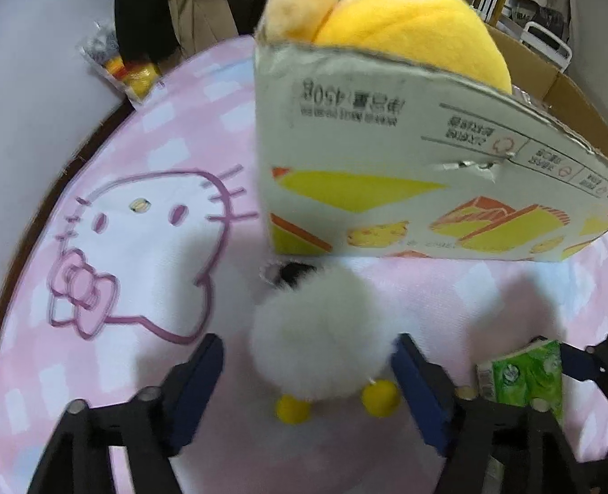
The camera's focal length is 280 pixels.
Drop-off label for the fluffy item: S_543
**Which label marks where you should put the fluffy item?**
Label S_543

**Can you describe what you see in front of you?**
A fluffy white item with two yellow feet lies between my gripper fingers on a pink checked surface with a cartoon cat outline. Behind it is a cardboard box with a soft yellow item in it, and a green packet lies off to the right.

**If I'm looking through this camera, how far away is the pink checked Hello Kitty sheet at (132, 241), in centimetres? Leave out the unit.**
15.8

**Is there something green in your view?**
Yes, there is a green item on the right side.

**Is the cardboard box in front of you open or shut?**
The cardboard box is open at the top.

